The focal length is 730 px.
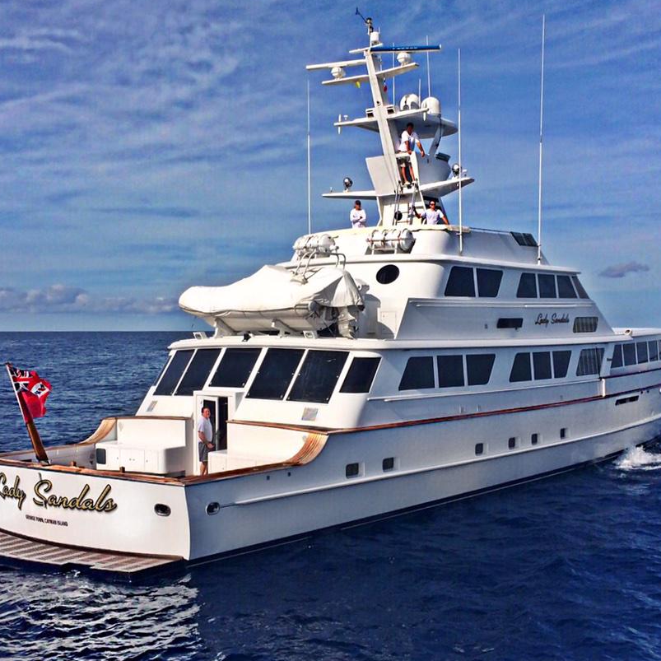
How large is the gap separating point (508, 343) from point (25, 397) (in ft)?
32.6

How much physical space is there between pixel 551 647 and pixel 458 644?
117 centimetres

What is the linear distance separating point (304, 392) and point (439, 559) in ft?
12.5

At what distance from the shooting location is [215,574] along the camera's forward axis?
11.1 metres

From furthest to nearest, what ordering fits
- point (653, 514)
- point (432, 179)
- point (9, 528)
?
point (432, 179) → point (653, 514) → point (9, 528)

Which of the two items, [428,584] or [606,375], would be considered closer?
[428,584]

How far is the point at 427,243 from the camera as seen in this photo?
15.7m

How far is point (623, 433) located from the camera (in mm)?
19918

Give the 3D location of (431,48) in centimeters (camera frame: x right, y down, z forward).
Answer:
(254, -707, 1825)

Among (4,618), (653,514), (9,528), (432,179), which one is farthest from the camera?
(432,179)

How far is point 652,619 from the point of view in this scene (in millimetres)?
10292

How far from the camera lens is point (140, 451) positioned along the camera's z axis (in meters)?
13.2

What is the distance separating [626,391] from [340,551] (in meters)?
11.1

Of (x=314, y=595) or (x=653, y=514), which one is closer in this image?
(x=314, y=595)

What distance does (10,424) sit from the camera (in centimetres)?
2935

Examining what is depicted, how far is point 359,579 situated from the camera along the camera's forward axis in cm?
1126

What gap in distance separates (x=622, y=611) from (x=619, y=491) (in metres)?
6.62

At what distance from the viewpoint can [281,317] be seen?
14207 millimetres

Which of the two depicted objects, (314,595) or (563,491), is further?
(563,491)

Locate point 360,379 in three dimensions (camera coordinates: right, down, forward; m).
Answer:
(0.56, 0.89, 13.53)

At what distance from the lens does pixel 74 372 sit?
190 feet

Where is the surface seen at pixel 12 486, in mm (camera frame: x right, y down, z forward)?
(-5037, 2477, 11692)

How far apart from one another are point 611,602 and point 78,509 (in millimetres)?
7985
